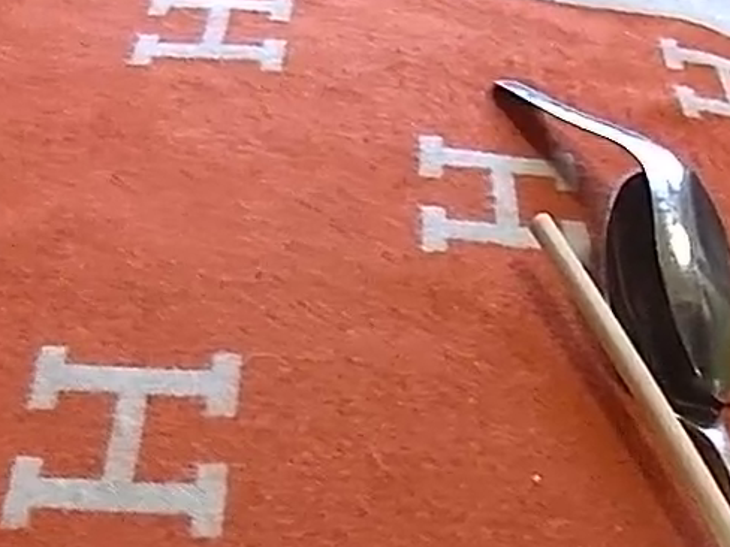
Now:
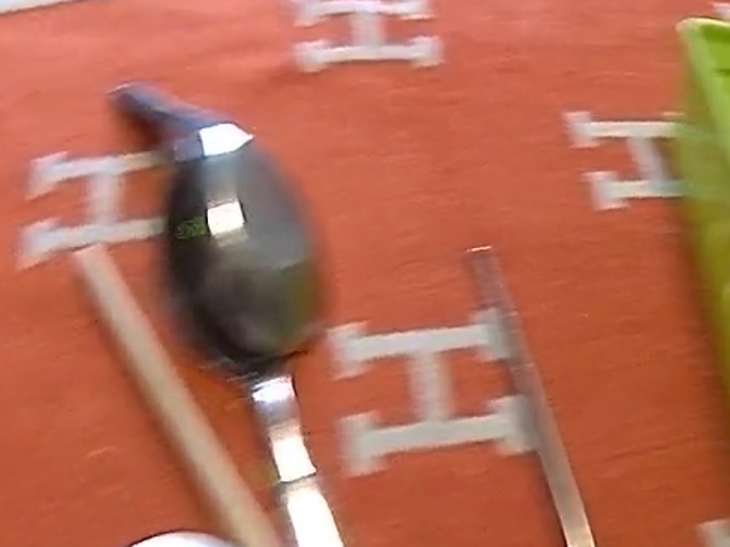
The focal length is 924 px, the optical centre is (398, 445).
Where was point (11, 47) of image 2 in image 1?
[357, 11]
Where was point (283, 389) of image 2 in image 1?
[724, 440]
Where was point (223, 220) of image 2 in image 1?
[685, 251]
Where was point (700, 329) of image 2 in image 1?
out of view
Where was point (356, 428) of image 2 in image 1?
out of view
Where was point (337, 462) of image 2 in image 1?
out of view
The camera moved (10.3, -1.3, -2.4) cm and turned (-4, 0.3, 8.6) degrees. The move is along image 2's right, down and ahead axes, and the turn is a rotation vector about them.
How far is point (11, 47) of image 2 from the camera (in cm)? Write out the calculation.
Match in image 1: (357, 11)
Lens distortion: too large to triangulate
Estimated depth ≈ 29.1 cm
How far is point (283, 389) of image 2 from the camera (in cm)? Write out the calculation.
Match in image 1: (724, 440)
Lens distortion: too large to triangulate
Estimated depth ≈ 23.2 cm
